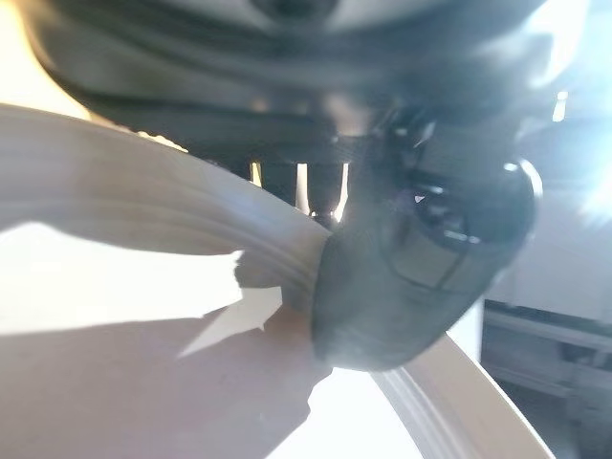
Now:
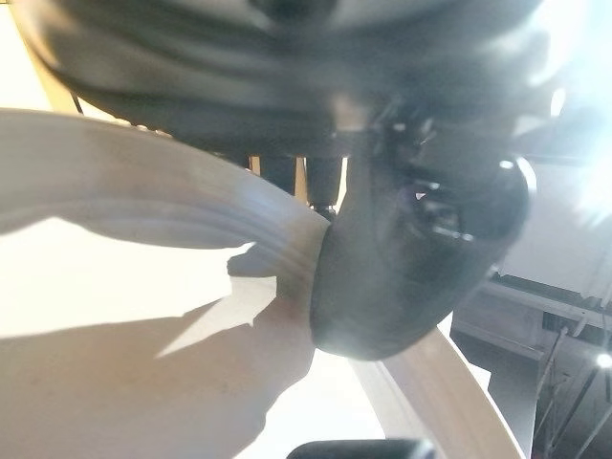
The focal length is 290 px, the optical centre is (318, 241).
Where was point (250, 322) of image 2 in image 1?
moved
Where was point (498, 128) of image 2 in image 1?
moved
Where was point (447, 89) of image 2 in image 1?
moved
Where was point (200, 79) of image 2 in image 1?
moved
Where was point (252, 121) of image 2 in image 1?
moved
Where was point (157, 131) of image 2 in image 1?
moved
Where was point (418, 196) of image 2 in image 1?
moved
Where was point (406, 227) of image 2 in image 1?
moved
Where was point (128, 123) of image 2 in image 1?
moved
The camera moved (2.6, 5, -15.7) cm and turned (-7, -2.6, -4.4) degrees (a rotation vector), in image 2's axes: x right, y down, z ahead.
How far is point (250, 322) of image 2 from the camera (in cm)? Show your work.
Match in image 1: it moved, so can't triangulate
Depth: about 8.8 cm
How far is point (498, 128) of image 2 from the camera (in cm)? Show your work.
Match in image 1: it moved, so can't triangulate
Depth: about 5.3 cm
